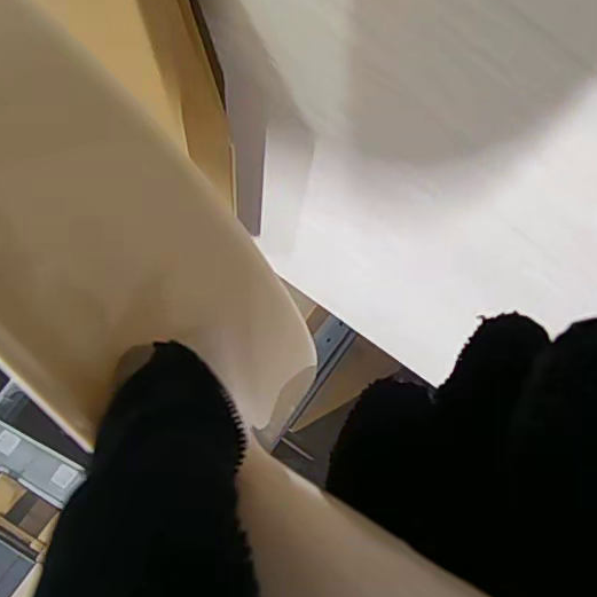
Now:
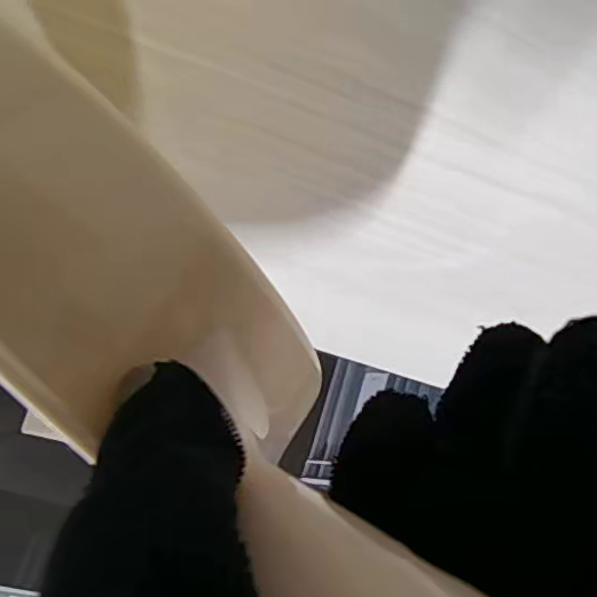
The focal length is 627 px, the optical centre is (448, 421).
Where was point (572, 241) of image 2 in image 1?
out of view
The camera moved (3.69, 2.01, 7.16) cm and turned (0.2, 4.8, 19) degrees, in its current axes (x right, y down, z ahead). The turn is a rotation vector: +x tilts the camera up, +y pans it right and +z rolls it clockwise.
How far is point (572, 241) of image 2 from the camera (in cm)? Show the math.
Match in image 1: out of view, so can't triangulate
Depth ~ 25.8 cm
